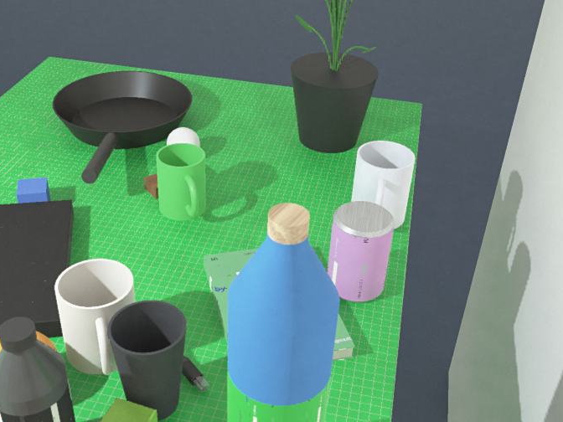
Operator: How far are the spot at 194,183 and the can located at 360,249 from each other?
[1] 0.157 metres
[2] 0.259 metres
Robot: 2
Operator: How far are the spot at 225,203 and the pan located at 121,112 from each other?
[1] 0.342 metres
[2] 0.605 metres
Robot: 1
Operator: How far are the spot at 335,79 and the mug located at 181,181 from each other?
[1] 0.854 metres
[2] 0.523 metres
[3] 0.321 metres
[4] 1.393 metres
Robot: 3
